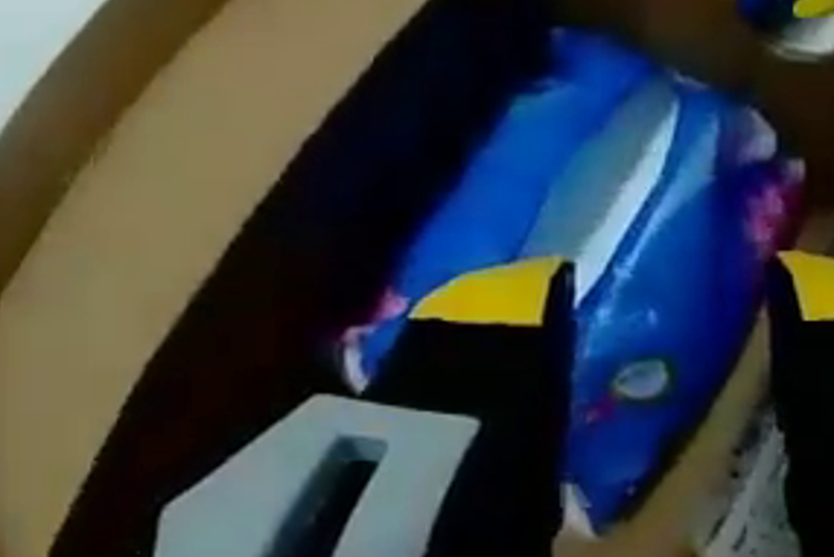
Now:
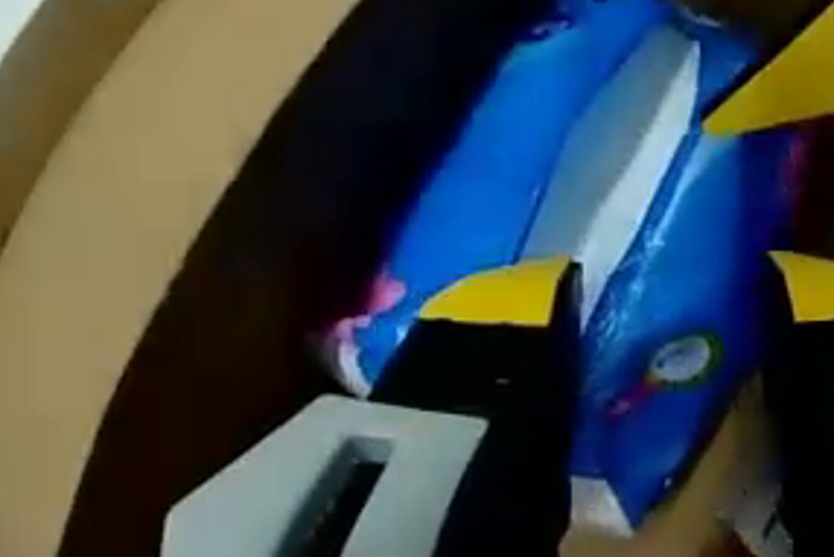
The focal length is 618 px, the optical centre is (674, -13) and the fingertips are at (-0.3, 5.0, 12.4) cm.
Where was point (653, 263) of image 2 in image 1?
[621, 291]
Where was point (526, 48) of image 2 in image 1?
[526, 99]
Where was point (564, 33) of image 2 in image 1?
[560, 88]
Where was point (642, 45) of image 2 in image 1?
[627, 100]
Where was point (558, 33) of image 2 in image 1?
[555, 88]
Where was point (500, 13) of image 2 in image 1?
[504, 68]
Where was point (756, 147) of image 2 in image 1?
[727, 191]
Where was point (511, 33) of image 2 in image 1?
[514, 86]
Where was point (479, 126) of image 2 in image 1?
[480, 168]
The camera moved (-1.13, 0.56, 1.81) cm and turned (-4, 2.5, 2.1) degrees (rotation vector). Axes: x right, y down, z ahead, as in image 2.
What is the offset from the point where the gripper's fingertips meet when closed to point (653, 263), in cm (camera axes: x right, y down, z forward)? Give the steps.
Match in image 1: (621, 291)
Lens distortion: large, but it has little effect on this depth
With the camera's turn undone = (621, 291) rotated by (4, -2.5, -2.1) degrees = (606, 242)
Shift in x = 606 − 653 = -47 px
Pixels from centre = 606 − 674 = -68 px
Depth = (focal length × move right − pixels from centre × move ahead) / shift = (618 × (-1.13) − (-68) × 1.81) / (-47) = (-698.34 − (-123.08)) / (-47) = -575.26 / (-47) = 12.2 cm
Right of the camera ≈ -0.5 cm
Down from the camera ≈ 5.9 cm
Offset = (right, down, depth) − fingertips = (-0.5, 5.9, 12.2) − (-0.3, 5.0, 12.4) = (-0.2, 0.9, -0.2) cm
Between the fingers? yes
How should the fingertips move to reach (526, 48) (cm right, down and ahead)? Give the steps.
Match in image 1: (526, 99)
Lens distortion: small
With the camera's turn undone = (526, 99) rotated by (4, -2.5, -2.1) degrees = (502, 62)
Shift in x = 502 − 526 = -24 px
Pixels from centre = 502 − 674 = -172 px
Depth = (focal length × move right − pixels from centre × move ahead) / shift = (618 × (-1.13) − (-172) × 1.81) / (-24) = (-698.34 − (-311.32)) / (-24) = -387.02 / (-24) = 16.1 cm
Right of the camera = (x − centre x) × depth / focal length = (526 − 674) × 16.1 / 618 = -3.9 cm
Down from the camera = (y − centre y) × depth / focal length = (48 − (-13)) × 16.1 / 618 = 1.6 cm
Offset = (right, down, depth) − fingertips = (-3.9, 1.6, 16.1) − (-0.3, 5.0, 12.4) = (-3.6, -3.4, 3.7) cm
Between the fingers? no
